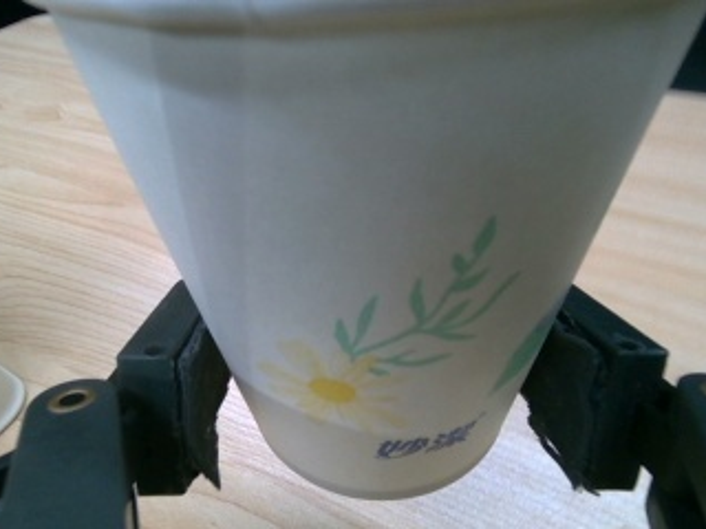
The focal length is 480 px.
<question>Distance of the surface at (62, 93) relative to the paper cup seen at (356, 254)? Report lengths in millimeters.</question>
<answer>450mm</answer>
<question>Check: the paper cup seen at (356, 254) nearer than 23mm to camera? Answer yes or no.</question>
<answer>no</answer>
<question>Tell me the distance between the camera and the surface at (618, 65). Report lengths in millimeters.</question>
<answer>37mm</answer>
